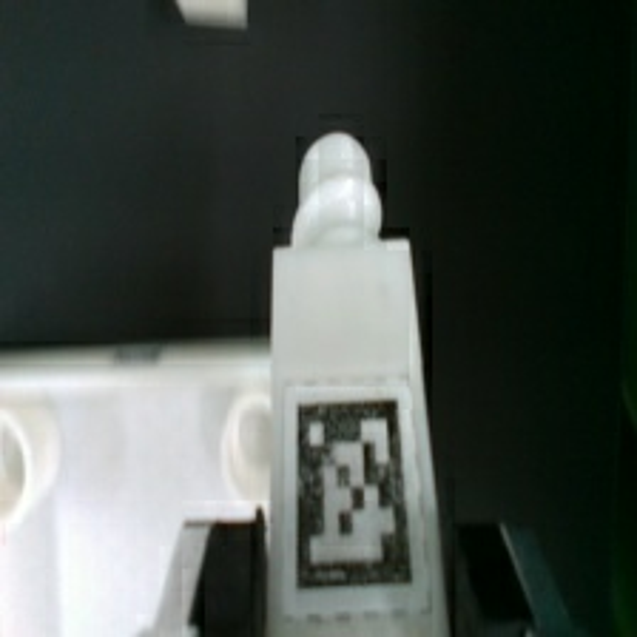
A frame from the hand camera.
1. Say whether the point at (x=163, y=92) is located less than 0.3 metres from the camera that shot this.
yes
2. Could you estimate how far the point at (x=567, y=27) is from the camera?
0.235 metres
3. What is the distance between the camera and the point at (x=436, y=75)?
0.231 metres
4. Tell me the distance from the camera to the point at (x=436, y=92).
0.231 metres
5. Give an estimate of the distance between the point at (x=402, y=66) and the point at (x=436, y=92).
0.019 metres
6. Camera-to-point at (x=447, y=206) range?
0.234 metres
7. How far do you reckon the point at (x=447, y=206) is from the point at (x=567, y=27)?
0.082 metres
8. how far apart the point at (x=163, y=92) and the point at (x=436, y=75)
0.137 metres
